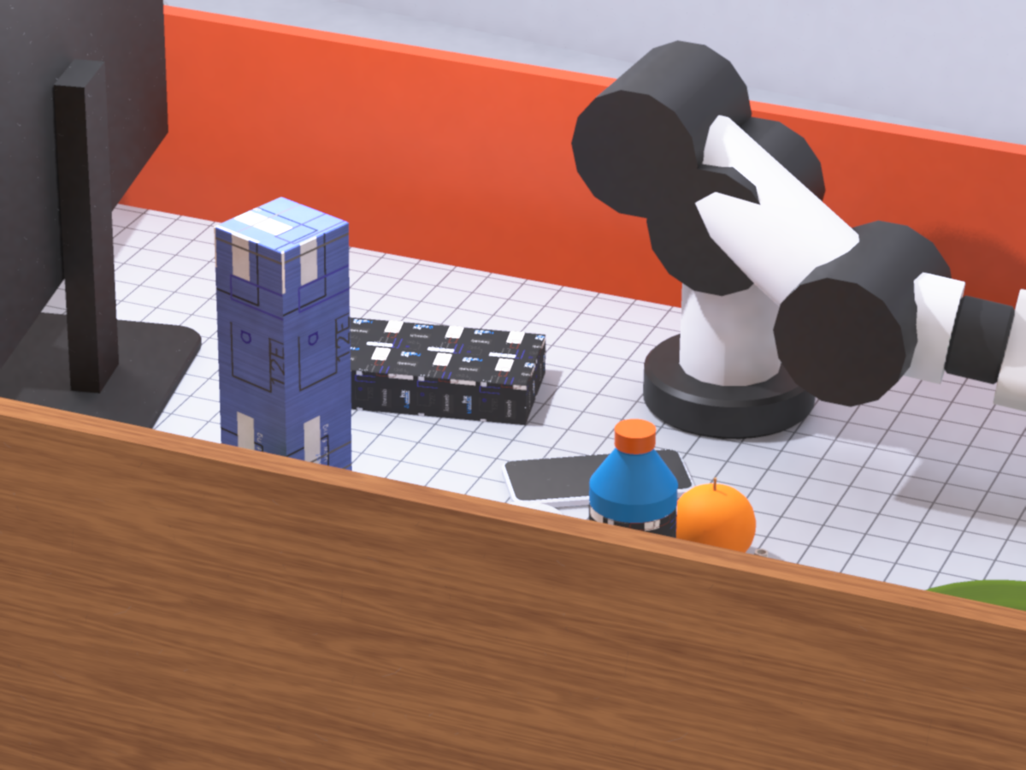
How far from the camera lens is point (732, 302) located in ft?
9.195

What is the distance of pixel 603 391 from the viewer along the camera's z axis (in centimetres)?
290.2

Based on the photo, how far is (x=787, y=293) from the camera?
2727mm

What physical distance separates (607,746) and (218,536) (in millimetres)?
268

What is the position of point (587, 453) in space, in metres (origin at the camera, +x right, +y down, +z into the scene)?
(0.060, 0.054, 2.807)

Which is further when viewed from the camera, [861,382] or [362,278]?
[362,278]

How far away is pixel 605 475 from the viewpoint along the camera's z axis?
2532 millimetres

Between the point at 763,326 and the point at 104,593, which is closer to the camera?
the point at 104,593

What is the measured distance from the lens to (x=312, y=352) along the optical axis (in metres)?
2.675

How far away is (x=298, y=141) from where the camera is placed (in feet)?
10.585

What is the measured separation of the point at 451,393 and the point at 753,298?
10.13 inches

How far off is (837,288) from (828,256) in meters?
0.050

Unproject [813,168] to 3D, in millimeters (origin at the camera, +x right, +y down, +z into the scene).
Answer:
(241, -173, 2814)

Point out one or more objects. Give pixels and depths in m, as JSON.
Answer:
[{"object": "box", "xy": [445, 370], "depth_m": 2.851}]

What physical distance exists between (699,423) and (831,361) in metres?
0.166

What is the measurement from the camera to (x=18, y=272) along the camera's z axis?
271.0 centimetres

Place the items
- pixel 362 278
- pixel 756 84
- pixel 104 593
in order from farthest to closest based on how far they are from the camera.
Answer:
pixel 756 84, pixel 362 278, pixel 104 593

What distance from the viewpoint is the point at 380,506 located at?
206.0 centimetres
